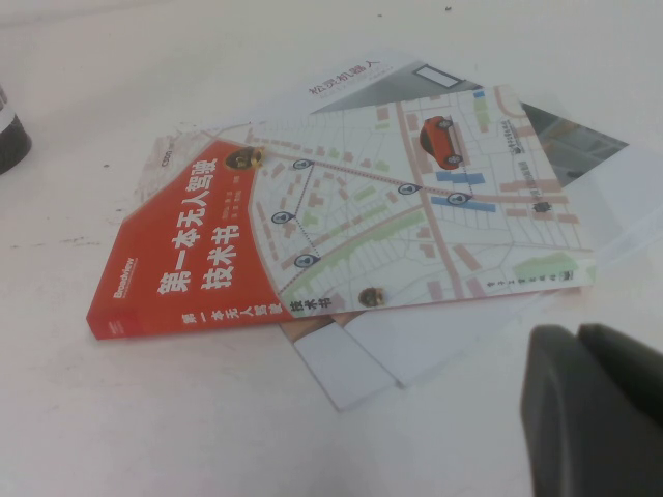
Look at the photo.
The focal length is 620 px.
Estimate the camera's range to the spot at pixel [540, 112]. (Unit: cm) Approximately 43.3 cm.
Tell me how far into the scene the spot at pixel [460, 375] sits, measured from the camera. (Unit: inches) I'd estimate 11.1 in.
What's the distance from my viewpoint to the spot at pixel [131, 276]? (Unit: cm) I'd estimate 33.8 cm.
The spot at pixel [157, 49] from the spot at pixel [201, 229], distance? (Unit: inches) approx 14.6 in
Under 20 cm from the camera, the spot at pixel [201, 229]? no
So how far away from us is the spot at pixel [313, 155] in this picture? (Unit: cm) About 40.3 cm.
